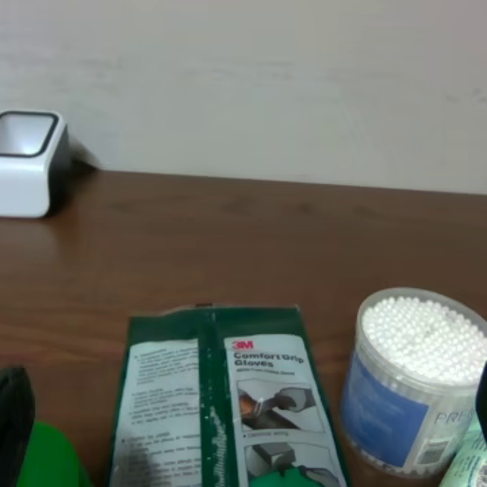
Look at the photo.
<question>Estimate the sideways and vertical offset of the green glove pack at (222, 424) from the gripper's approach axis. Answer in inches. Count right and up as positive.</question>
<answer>(-0.6, -5.3)</answer>
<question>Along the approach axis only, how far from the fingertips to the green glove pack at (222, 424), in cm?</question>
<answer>11.9</answer>
